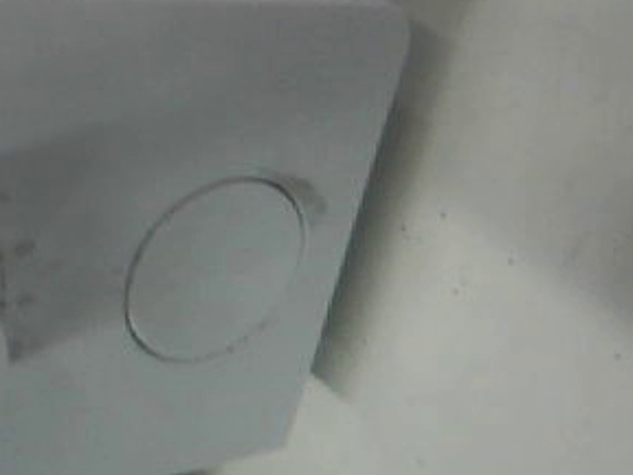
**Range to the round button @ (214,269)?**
18.2 centimetres

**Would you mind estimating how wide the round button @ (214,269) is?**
3.5 centimetres

